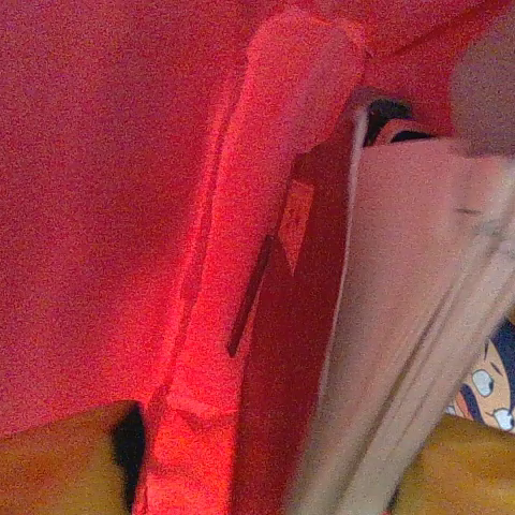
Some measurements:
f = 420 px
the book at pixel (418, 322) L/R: Right
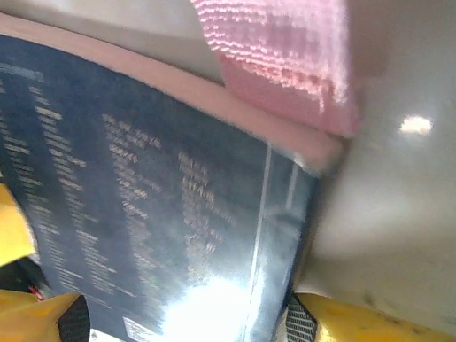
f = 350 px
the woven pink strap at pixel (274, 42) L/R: Right
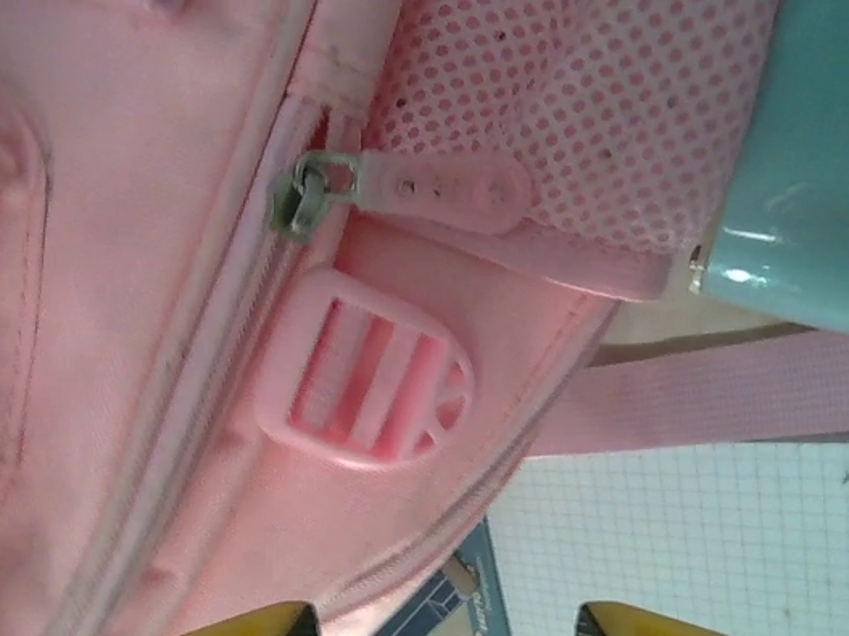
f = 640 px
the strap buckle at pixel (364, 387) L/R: Left
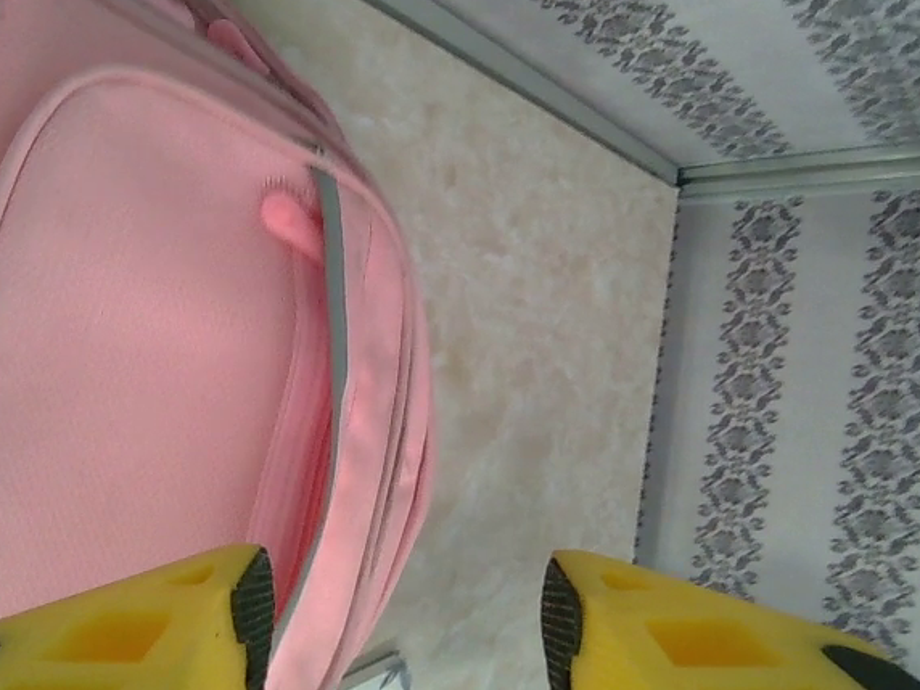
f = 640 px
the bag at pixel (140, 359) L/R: Left
